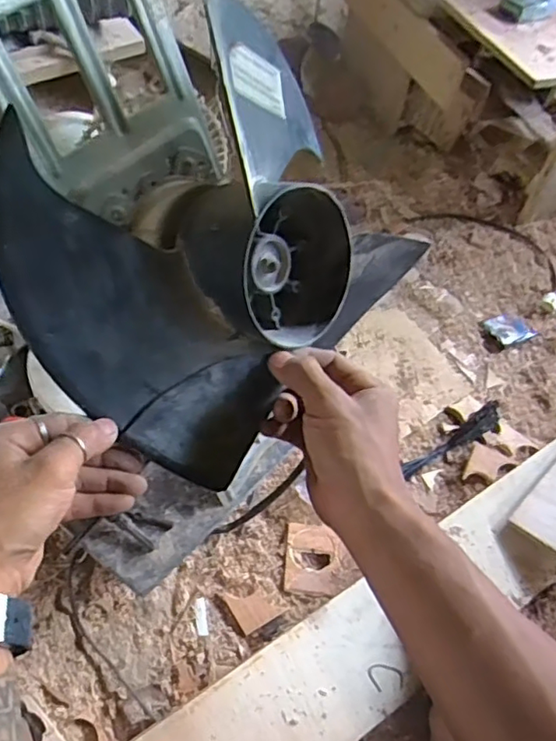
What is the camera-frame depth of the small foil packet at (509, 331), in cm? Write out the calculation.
Edge pixels: (482, 331), (538, 332)
Physical span across the view: about 10.5 cm
Span in the image = sqrt((538 - 482)^2 + (332 - 331)^2) = 56 px
Focal length: about 600 px
Distance from the camera = focal length * physical span / span in the image = 600 * 10.5 / 56 = 112.5 cm
